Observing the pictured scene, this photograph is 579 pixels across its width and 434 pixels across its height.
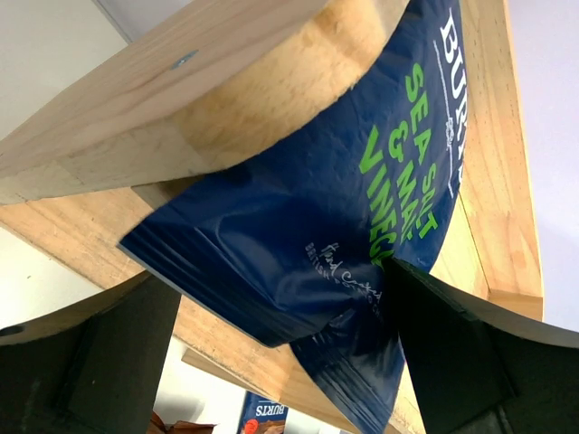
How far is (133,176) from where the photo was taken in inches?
3.57

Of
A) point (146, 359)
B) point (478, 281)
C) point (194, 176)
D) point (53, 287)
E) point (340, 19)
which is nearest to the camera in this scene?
point (340, 19)

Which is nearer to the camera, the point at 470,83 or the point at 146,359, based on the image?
the point at 146,359

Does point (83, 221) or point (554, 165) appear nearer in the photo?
point (83, 221)

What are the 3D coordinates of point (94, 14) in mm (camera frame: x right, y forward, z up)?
(-272, 483, 285)

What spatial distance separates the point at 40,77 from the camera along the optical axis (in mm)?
431

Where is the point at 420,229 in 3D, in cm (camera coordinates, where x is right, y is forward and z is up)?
(5.5, 14.9, -0.4)

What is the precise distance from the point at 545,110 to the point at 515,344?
394 mm

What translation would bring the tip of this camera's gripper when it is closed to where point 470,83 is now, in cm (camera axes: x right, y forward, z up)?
(11.7, 7.4, 10.7)

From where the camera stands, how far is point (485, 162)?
26.5 centimetres

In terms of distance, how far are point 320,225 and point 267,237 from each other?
1.8 cm

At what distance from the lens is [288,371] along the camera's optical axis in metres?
0.456

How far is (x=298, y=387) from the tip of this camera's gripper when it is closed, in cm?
34.9

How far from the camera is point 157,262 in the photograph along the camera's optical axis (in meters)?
0.079

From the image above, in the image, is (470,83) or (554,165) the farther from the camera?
(554,165)

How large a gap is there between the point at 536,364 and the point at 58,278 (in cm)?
51.4

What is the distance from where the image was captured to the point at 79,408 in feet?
0.243

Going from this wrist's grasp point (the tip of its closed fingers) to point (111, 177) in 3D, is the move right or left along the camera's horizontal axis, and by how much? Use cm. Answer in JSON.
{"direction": "left", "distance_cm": 4.7}

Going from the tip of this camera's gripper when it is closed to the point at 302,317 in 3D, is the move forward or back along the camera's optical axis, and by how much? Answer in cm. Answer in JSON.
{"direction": "back", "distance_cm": 5.4}

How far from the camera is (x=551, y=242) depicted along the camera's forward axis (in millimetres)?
504

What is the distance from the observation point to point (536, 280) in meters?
0.348

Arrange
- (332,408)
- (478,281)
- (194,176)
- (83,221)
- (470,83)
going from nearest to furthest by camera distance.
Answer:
(194,176) < (470,83) < (83,221) < (478,281) < (332,408)

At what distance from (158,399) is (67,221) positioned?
15.70 inches

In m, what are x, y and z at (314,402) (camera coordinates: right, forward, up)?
(0.028, 0.419, -0.219)

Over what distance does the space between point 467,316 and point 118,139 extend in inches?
3.63

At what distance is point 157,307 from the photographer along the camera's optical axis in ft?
0.387

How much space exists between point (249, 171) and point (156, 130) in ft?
0.073
